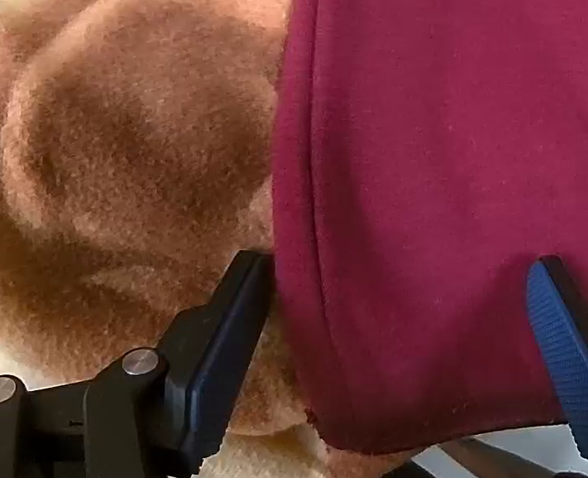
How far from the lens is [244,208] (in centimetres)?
12.1

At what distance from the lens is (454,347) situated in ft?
0.381

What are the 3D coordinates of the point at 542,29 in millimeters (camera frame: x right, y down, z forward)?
(71, -60, 125)

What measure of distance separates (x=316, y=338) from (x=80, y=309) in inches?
2.23

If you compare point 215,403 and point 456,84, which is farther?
point 456,84

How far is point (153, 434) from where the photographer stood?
0.073 metres

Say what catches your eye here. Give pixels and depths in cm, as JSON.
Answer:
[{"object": "dark maroon garment", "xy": [569, 16], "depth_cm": 12.7}]

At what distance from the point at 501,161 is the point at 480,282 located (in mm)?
30

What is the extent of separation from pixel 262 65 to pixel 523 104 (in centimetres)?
6.9

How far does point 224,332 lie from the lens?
0.297 feet

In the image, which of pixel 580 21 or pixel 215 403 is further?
pixel 580 21

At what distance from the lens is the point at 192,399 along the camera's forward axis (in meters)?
0.076

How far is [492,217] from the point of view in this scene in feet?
0.382

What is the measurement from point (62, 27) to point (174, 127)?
3.9 centimetres

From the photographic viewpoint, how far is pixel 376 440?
11.6 centimetres

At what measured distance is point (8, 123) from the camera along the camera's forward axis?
105 mm

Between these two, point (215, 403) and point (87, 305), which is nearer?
point (215, 403)

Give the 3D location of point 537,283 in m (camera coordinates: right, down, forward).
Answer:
(0.053, 0.011, 0.104)
